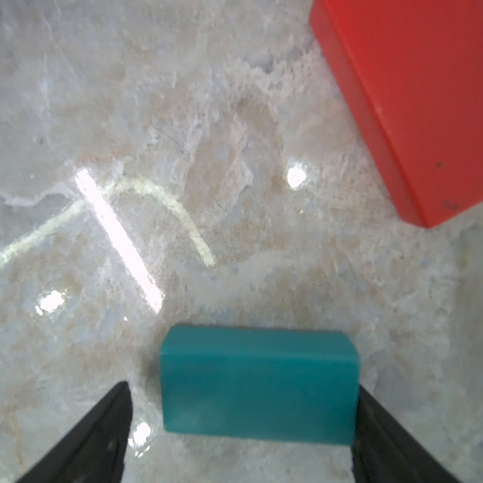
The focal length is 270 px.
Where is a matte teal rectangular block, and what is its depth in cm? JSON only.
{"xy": [248, 383], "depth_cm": 8.2}
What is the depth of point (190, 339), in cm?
8.7
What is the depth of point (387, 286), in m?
0.09
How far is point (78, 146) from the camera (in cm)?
8.8
